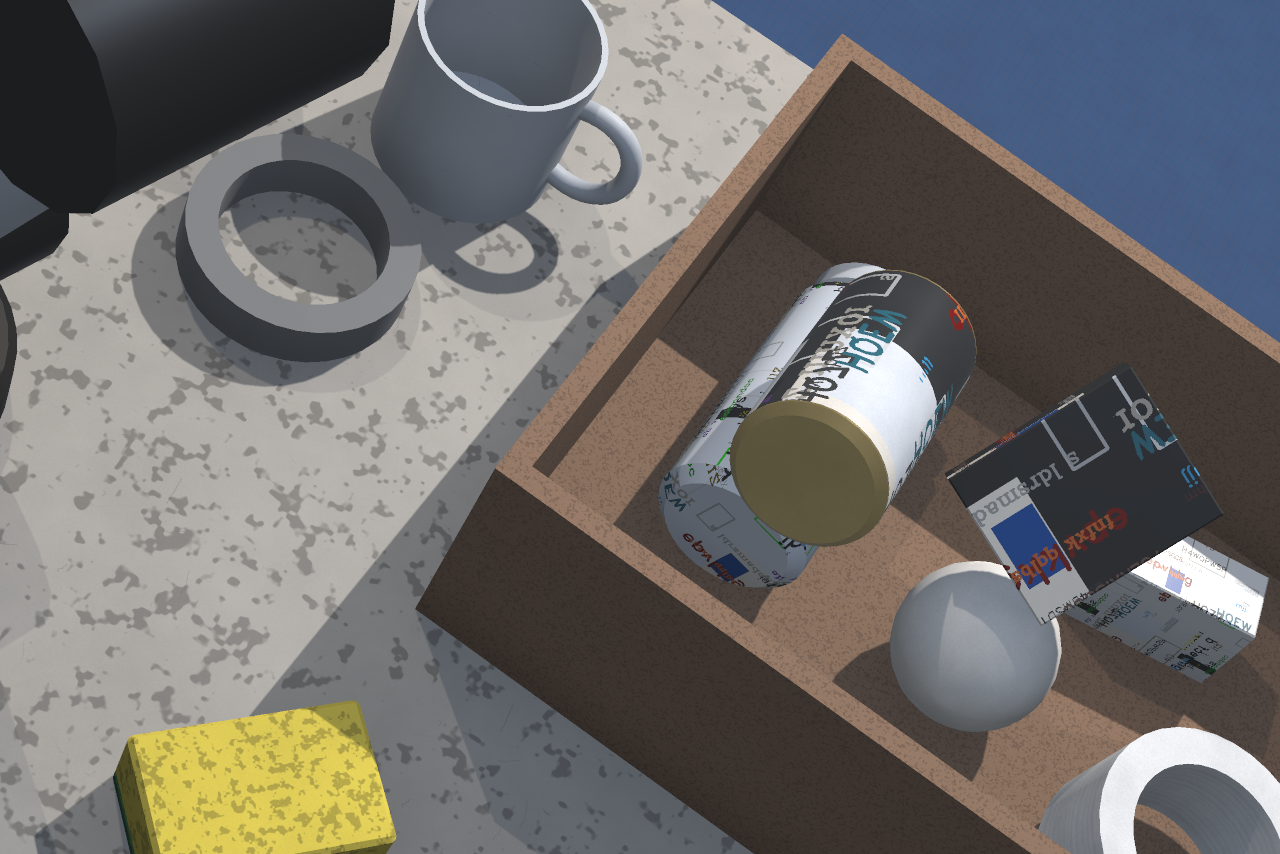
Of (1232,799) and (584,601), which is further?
(1232,799)

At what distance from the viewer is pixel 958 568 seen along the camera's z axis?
1.088m

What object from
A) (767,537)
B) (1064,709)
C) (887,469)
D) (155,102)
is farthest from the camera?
(1064,709)

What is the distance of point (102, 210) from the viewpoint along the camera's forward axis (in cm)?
111.2

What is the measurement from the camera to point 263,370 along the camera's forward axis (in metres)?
1.098

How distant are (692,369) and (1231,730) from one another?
0.972ft

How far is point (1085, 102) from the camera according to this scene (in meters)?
2.340

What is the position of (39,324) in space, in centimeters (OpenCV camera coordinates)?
(-25.2, -4.3, 107.3)

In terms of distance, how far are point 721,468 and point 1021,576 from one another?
0.431 ft

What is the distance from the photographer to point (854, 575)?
1.141 m

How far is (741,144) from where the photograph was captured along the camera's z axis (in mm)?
1255

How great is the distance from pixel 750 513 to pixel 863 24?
130.3 centimetres

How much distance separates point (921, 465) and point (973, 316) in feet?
0.256

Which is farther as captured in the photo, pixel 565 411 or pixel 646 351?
pixel 646 351

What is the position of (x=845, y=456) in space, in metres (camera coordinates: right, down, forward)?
(0.079, 0.011, 0.980)

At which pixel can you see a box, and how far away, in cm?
[1084, 493], 104.1 cm

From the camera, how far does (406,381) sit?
1119 mm

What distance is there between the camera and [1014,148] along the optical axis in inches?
89.76
